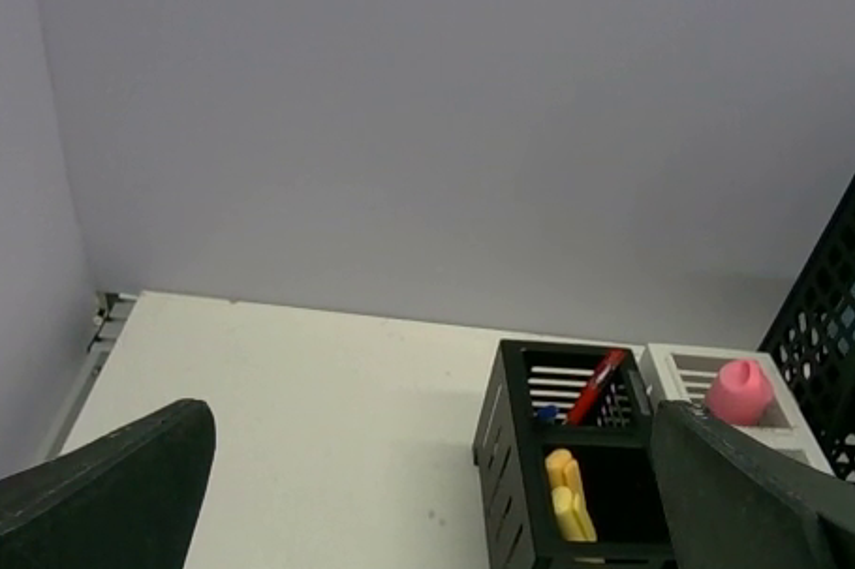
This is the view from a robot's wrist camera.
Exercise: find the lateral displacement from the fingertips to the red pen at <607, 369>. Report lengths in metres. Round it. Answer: About 0.12 metres to the right, I think.
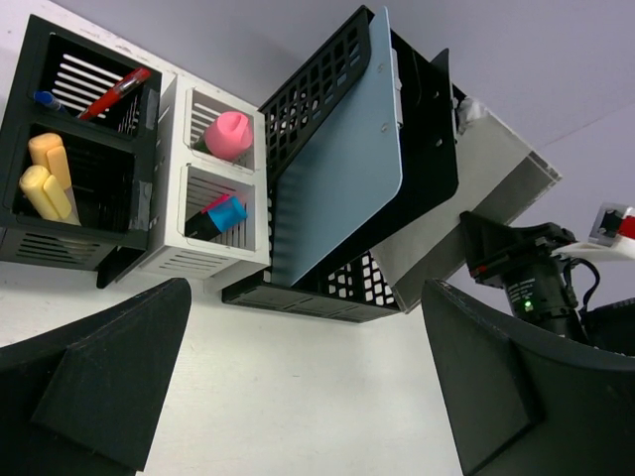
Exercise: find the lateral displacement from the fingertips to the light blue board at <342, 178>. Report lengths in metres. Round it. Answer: About 0.03 metres to the right, I think.
